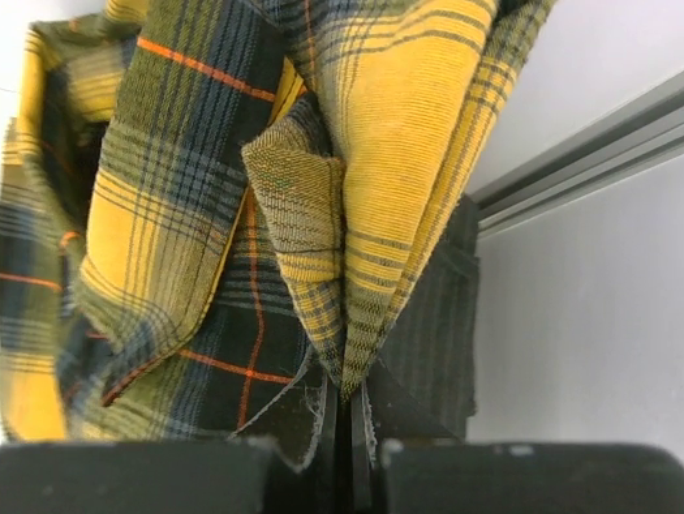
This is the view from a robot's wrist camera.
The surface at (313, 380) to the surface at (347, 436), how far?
approximately 0.027 meters
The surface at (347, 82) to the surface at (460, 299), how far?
approximately 0.278 meters
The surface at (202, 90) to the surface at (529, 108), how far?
approximately 0.233 meters
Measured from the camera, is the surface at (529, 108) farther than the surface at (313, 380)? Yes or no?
yes
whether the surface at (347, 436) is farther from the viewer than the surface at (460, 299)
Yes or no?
no
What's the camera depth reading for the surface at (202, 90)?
approximately 0.134 meters
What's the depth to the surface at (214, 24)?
approximately 0.129 meters
